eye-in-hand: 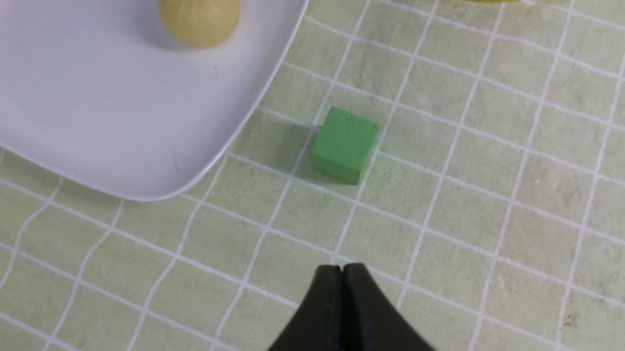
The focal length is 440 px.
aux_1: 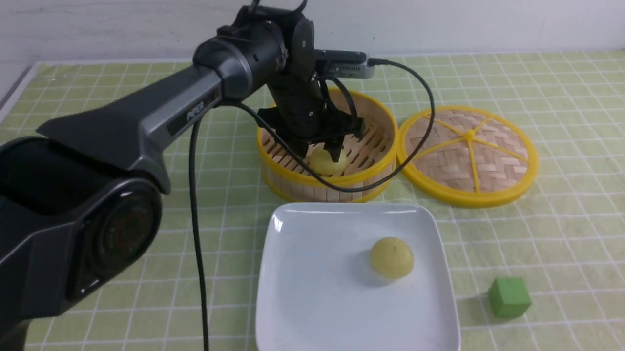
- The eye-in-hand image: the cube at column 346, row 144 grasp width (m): 0.036
